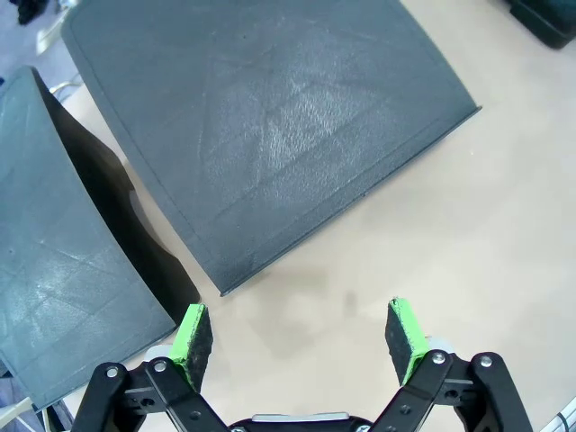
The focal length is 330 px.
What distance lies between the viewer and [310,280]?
0.822 feet

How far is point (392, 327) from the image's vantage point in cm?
12.5

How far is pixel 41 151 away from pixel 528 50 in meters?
0.458

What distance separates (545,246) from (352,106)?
8.37 inches

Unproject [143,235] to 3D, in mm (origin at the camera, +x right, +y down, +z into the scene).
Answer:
(-126, 16, 265)

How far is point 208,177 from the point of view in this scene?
7.61 inches

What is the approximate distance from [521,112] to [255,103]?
24.6 cm

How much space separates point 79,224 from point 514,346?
1.168 feet

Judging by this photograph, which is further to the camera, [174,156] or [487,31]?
[487,31]

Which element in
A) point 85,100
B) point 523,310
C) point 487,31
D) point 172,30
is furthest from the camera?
point 85,100

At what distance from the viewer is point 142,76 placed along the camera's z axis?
0.187 m

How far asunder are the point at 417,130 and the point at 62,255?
259 millimetres

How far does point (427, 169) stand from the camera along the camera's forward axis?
0.247 m

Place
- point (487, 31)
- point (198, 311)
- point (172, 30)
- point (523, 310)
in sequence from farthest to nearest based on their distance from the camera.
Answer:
point (487, 31) > point (523, 310) > point (172, 30) > point (198, 311)

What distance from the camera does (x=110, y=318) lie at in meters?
0.201

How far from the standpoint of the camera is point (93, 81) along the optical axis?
186 millimetres

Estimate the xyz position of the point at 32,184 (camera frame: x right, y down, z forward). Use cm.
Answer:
(-19.1, -2.4, 19.0)

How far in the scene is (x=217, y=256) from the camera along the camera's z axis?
19.7 cm

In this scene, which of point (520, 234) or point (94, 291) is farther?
point (520, 234)

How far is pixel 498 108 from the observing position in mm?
242

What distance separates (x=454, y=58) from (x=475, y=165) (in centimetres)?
10.7

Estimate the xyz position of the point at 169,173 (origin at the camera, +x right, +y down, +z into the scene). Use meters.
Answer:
(-0.073, -0.028, 0.193)

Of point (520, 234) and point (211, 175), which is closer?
point (211, 175)
